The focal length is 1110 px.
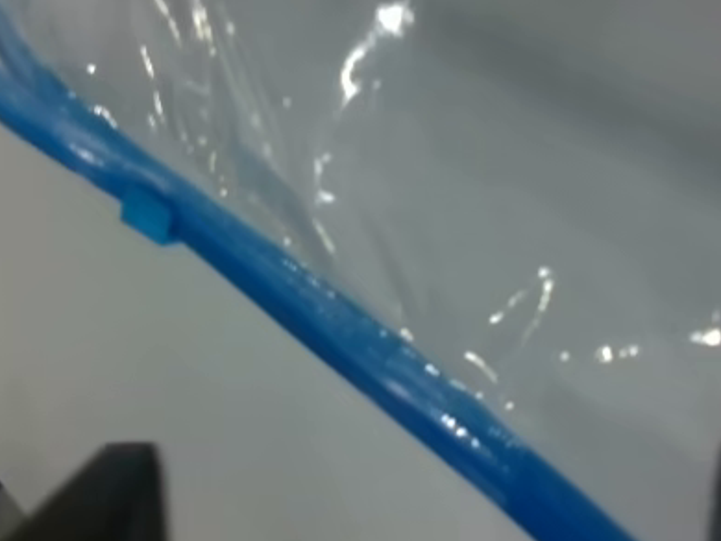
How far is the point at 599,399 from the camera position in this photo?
167 mm

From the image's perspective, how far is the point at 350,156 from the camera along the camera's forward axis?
0.20 meters

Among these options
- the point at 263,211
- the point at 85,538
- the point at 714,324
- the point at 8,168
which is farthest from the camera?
the point at 8,168

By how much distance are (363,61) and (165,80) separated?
0.223ft

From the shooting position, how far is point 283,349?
23.3cm

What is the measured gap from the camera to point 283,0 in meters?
0.21

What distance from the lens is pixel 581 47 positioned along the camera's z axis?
15.3cm

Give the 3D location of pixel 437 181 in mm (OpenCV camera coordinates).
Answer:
(13, -15, 184)

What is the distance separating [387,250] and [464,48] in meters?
0.04

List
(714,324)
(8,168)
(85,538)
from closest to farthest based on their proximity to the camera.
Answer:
1. (85,538)
2. (714,324)
3. (8,168)

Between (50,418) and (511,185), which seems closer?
(511,185)

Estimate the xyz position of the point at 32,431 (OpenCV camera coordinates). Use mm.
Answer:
(-103, 50, 356)

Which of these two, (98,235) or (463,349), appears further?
(98,235)

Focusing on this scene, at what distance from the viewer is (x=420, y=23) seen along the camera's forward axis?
0.583 ft

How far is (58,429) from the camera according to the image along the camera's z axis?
1.113 ft

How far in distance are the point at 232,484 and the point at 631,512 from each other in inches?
4.72

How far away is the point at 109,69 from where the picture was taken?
262 mm

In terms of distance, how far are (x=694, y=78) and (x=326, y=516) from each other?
130 mm

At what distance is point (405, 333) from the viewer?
0.20 meters

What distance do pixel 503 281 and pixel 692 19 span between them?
2.13 inches

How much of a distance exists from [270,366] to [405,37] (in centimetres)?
8.6

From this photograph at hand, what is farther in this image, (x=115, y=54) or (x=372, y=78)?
(x=115, y=54)

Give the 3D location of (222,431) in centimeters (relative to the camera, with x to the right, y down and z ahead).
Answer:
(-3.2, 3.7, 26.0)
